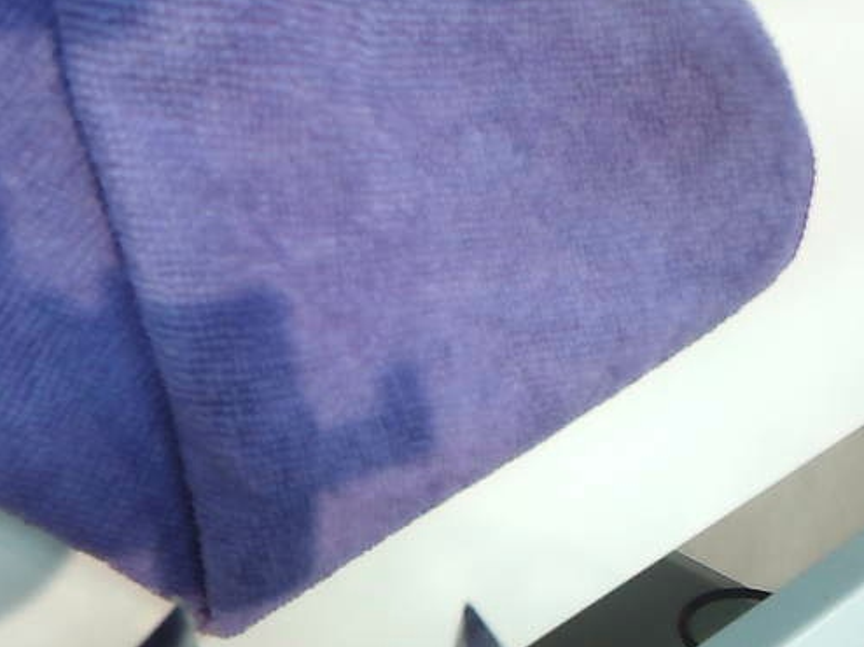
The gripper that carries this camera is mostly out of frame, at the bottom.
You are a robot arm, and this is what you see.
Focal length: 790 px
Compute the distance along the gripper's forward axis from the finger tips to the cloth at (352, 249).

around 0.081 meters

